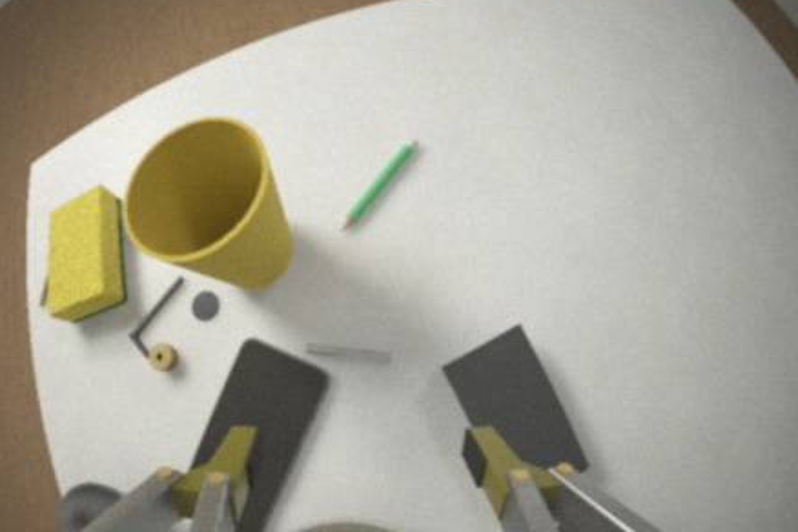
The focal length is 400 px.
(1) Depth reading at the gear (meters)? Answer in a sentence.
Solution: Along the camera's viewing axis, the gear is 0.296 m out.
(2) In which lateral direction, left or right, does the gear sit relative to the gripper? Tell me briefly.
Solution: Measured against the claw, the gear lies left.
(3) The block at pixel [516, 401] within 0.34 m of the fingers' ends?
Solution: Yes
(4) Relative to the gripper, how far over to the left or right is the cup (meters)? Answer in a sentence.
Solution: The lateral move that lines the hand up with the cup is 0.105 m left.
(5) How far away from the fingertips is the phone (meters)? Tell me briefly.
Solution: Distance from the fingertips to the phone: 0.156 m.
